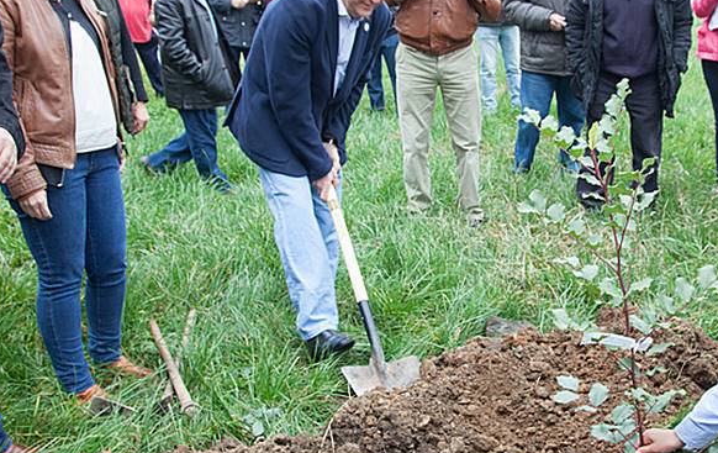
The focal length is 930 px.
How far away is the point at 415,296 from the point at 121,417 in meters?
1.50

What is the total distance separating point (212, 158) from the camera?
6953 millimetres

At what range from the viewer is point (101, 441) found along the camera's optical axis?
11.1 feet

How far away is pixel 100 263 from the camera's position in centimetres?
381

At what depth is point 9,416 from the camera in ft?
11.8

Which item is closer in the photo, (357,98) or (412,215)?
(357,98)

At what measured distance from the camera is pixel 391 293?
14.7 feet

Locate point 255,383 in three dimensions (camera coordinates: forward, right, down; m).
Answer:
(3.72, -0.40, 0.62)

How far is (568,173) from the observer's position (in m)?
6.32

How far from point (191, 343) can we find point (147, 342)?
30 centimetres

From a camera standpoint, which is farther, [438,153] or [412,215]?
[438,153]

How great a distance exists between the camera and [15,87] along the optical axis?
3.44 metres

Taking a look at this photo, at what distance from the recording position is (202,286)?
4.77 m

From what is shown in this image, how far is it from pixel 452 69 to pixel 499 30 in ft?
10.3

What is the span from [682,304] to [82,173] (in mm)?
2284

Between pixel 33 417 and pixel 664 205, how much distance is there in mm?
3655

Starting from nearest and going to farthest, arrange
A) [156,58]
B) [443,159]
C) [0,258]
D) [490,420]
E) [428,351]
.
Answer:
[490,420] → [428,351] → [0,258] → [443,159] → [156,58]

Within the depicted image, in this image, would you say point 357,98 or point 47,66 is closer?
point 47,66

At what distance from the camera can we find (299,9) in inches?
152

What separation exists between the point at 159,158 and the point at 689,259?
4192 mm

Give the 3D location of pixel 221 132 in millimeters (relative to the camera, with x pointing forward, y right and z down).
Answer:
(8962, -1272, -877)

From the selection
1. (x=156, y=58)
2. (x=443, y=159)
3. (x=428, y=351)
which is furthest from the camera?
(x=156, y=58)

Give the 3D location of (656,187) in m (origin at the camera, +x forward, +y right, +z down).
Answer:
(5.73, 1.88, -0.25)
